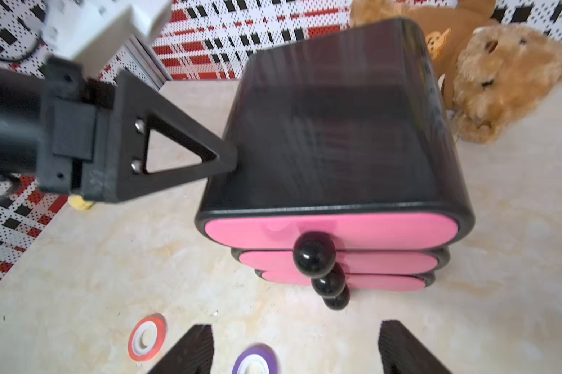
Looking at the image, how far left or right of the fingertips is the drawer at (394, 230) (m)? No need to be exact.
In the left-right direction, the drawer at (394, 230) is displaced from the claw by 0.06 m to the right.
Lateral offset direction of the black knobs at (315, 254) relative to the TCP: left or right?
To reach the black knobs at (315, 254), the hand has to go right.
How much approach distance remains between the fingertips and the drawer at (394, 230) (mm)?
Ignoring sideways offset, the drawer at (394, 230) is ahead of the fingertips along the approach axis by 69 mm.
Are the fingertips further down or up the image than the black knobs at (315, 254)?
In the image, the fingertips appear further down.
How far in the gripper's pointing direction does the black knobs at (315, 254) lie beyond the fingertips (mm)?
For the fingertips to be even with the black knobs at (315, 254), the arm must advance 66 mm.
